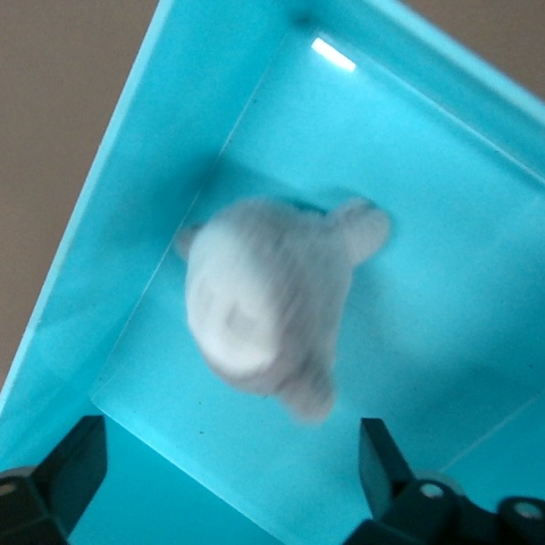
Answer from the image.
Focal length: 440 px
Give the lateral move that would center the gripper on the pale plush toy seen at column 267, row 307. 0.5 inches to the right, roughly.
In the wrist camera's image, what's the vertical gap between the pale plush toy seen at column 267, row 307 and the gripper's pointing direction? 2.0 inches up.
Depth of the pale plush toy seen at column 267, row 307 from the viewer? Around 6.8 inches.
